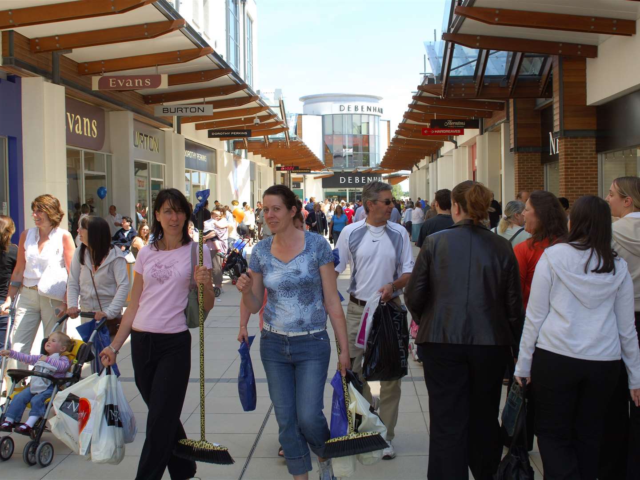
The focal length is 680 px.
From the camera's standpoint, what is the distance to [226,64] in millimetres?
15440

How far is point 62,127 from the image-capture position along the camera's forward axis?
12156mm

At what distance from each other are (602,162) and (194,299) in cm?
1073

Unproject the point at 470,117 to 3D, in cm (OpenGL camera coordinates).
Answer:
(441, 359, -2003)

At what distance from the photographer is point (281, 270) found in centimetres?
374

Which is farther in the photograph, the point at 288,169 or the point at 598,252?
the point at 288,169

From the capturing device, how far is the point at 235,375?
22.9ft

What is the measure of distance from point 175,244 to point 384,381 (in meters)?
1.64

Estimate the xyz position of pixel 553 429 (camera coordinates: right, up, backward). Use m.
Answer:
(1.16, -0.95, -3.41)

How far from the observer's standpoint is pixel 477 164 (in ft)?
69.0

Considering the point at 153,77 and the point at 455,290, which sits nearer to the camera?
the point at 455,290

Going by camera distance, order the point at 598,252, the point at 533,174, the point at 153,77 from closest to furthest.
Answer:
the point at 598,252, the point at 153,77, the point at 533,174

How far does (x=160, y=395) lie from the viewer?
150 inches

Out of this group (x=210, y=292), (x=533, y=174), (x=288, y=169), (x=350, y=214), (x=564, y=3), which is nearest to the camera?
(x=210, y=292)

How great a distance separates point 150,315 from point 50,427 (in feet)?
4.76

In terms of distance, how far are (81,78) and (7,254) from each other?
27.8 ft

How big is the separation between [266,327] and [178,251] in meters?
0.72

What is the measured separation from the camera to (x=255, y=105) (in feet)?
70.5

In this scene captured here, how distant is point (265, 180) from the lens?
4291cm

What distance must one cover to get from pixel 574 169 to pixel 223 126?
14.4 m

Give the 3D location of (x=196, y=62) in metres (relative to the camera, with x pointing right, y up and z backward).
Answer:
(-2.68, 3.87, -14.93)

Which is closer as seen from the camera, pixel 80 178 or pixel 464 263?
pixel 464 263

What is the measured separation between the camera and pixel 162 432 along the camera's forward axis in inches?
149
